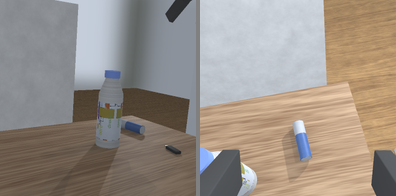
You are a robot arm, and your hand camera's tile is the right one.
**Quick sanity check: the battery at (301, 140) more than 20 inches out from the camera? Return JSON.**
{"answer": false}

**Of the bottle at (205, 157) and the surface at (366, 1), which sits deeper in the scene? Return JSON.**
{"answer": "surface at (366, 1)"}

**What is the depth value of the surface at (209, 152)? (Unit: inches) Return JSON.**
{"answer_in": 9.5}

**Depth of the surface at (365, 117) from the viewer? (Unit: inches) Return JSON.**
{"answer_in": 44.2}

